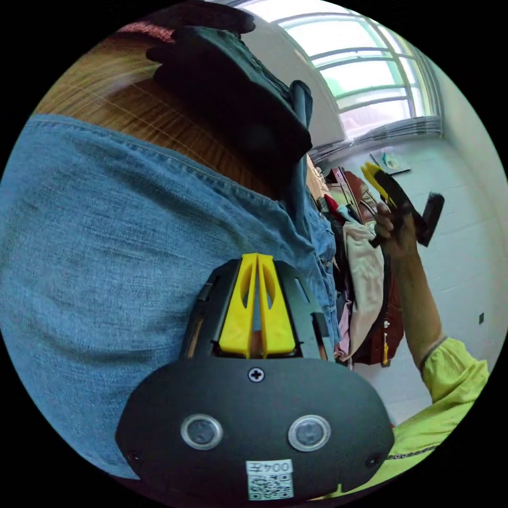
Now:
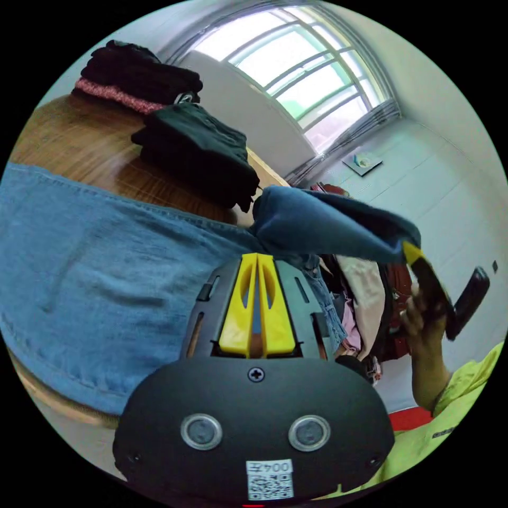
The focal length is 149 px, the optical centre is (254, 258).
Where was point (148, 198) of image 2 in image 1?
[146, 130]
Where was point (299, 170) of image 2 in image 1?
[323, 148]
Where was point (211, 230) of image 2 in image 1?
[236, 200]
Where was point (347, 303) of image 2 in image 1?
[347, 305]
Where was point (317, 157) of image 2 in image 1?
[346, 142]
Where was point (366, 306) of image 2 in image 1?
[363, 313]
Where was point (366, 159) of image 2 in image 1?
[395, 161]
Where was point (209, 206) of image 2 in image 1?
[235, 161]
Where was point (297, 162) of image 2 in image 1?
[324, 139]
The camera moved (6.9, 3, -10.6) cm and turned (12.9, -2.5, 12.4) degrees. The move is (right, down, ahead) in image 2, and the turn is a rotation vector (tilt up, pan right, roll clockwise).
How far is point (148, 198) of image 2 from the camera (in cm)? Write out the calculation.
Same point in image 1: (146, 130)
Lens distortion: too large to triangulate
Estimated depth ≈ 25.5 cm
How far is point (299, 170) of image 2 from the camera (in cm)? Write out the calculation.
Same point in image 1: (323, 148)
Lens distortion: too large to triangulate
Estimated depth ≈ 272.4 cm
